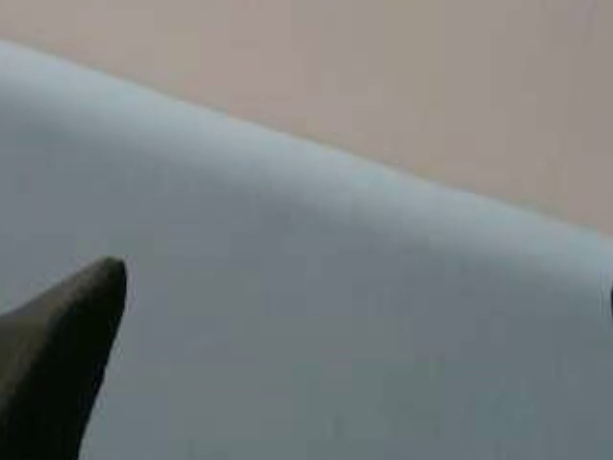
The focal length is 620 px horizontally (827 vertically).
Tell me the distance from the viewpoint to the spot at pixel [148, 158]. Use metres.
0.613 metres
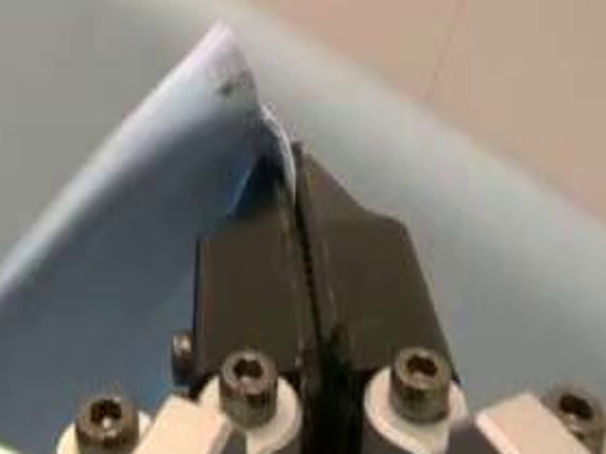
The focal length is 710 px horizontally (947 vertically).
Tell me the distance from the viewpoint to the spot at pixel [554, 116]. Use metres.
0.545 metres
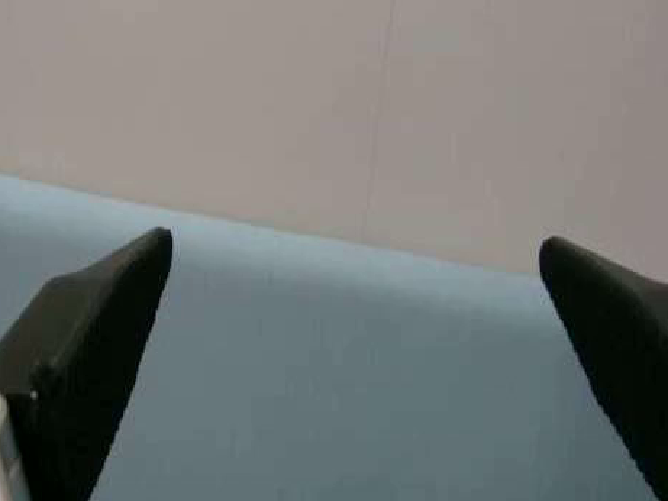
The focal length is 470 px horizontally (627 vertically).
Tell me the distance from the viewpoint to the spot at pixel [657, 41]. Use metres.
0.725 metres
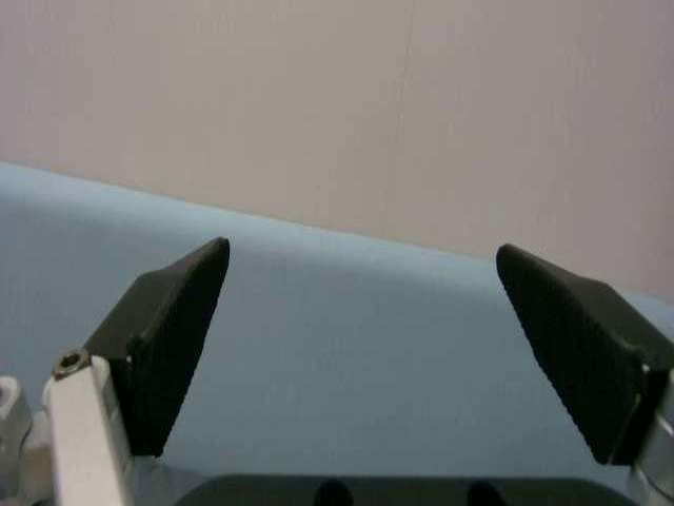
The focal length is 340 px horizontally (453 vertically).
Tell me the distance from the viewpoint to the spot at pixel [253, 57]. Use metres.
0.648 metres
